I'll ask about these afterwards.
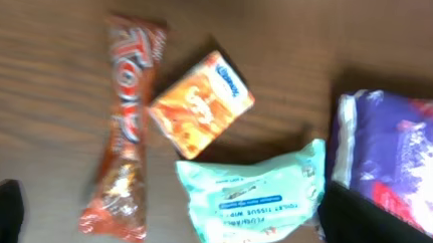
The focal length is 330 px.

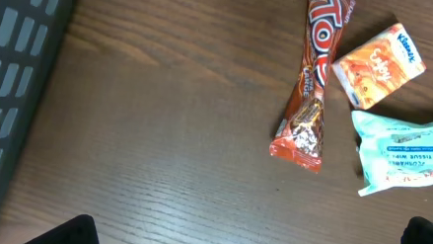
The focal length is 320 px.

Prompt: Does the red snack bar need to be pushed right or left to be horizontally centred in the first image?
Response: right

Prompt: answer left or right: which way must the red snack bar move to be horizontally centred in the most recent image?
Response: left

